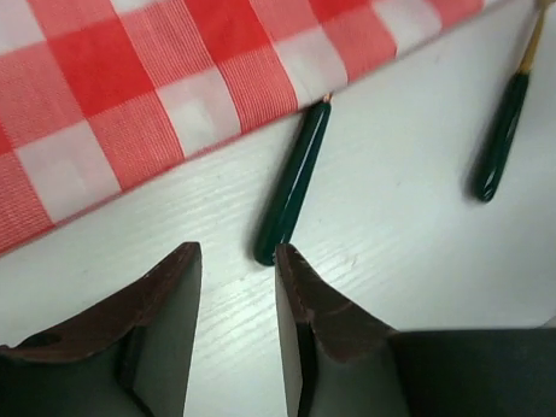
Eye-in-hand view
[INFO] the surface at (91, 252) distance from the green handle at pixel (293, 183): 3.6in
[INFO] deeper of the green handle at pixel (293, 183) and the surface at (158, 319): the green handle at pixel (293, 183)
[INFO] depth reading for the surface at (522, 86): 10.7in
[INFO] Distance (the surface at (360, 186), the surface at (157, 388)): 6.4in
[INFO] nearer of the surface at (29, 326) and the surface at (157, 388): the surface at (157, 388)
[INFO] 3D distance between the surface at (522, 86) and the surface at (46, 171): 9.9in
